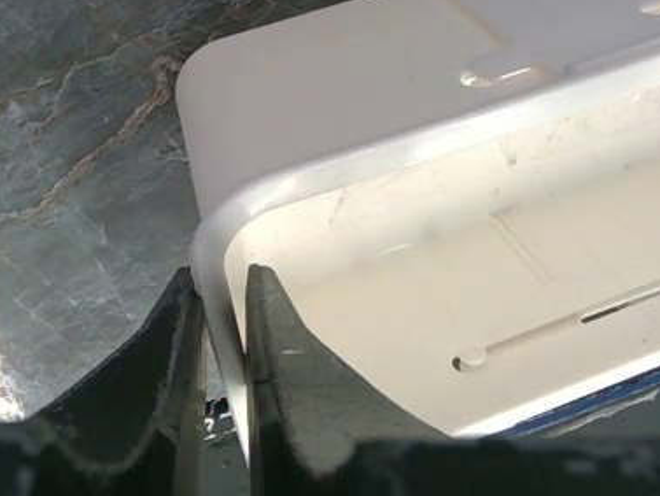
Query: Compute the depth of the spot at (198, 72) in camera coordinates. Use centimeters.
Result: 14.9 centimeters
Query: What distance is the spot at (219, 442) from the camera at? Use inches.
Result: 9.7 inches
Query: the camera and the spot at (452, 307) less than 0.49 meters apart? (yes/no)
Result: Yes
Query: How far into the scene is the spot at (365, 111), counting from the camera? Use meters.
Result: 0.125 meters
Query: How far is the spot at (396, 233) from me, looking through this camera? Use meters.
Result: 0.217 meters
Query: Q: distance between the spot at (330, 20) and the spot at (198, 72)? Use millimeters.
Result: 30 millimeters
